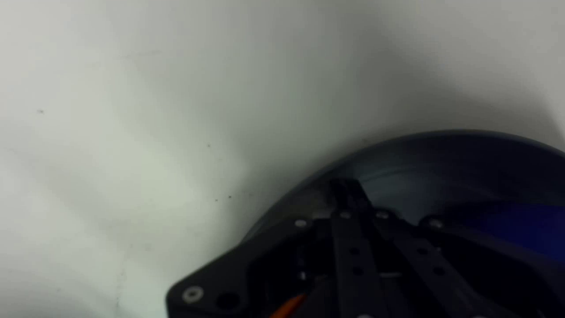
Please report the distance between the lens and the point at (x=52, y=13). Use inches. 5.4 inches.
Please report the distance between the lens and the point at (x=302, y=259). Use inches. 4.8 inches.
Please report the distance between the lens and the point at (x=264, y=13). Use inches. 5.9 inches.
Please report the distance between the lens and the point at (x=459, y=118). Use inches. 7.1 inches.
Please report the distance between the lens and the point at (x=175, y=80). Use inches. 6.0 inches.
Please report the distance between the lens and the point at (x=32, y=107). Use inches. 5.8 inches.
